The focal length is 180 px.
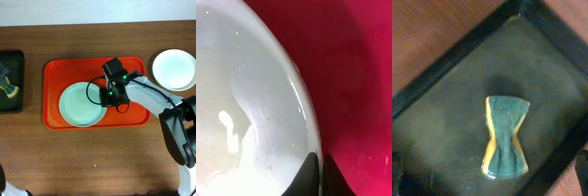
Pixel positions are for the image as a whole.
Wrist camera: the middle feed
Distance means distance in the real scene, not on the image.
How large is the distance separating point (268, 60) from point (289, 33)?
0.059 feet

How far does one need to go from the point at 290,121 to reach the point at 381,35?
0.06 meters

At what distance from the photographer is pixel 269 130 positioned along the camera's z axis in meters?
0.11

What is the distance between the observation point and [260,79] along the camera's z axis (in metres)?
0.10

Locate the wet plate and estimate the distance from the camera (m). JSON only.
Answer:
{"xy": [229, 109], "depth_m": 0.116}

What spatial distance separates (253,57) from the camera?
10.0 centimetres

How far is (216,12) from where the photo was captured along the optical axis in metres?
0.10

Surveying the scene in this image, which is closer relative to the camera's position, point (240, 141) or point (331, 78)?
point (331, 78)

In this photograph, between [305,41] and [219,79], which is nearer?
[305,41]

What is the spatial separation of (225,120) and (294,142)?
49 mm

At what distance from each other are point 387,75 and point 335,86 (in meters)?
0.03

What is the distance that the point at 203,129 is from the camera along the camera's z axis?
12.7 cm

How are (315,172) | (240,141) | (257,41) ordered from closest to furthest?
1. (315,172)
2. (257,41)
3. (240,141)

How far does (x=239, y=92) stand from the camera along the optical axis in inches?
4.30

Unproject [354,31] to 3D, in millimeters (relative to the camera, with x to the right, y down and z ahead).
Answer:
(27, -30, 77)

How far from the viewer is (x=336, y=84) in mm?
86

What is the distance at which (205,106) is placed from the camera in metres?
0.12

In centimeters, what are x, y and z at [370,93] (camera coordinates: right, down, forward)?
(3.6, -0.2, 8.0)
